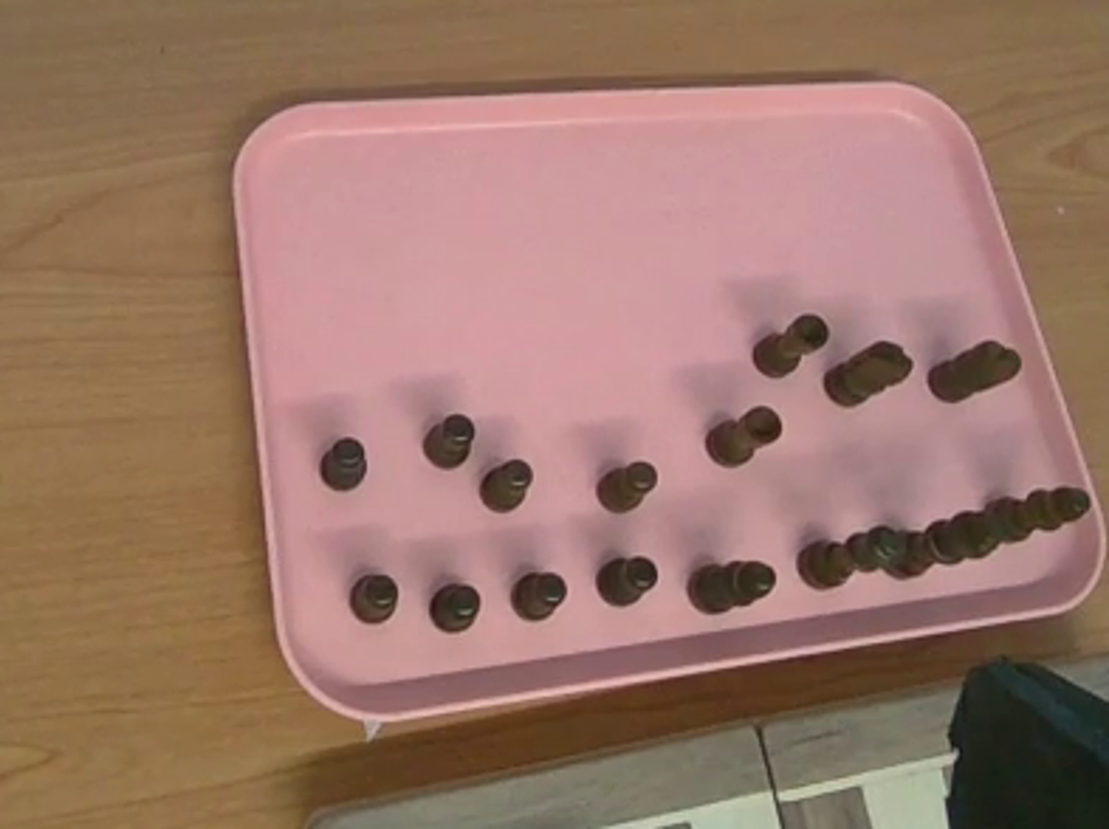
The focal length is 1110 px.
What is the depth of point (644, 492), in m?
0.371
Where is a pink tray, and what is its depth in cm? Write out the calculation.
Pixel: (562, 269)
Endpoints: (623, 90), (702, 669)
Apparent size = sqrt((702 - 623)^2 + (669 - 90)^2) = 584 px
True size: about 22.1 cm
Distance from the camera = focal length * true size / apparent size = 1110 * 22.1 / 584 = 42.0 cm
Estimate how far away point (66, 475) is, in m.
0.360
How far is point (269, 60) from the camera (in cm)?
42.7
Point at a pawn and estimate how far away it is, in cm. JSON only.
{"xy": [732, 441], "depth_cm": 38.9}
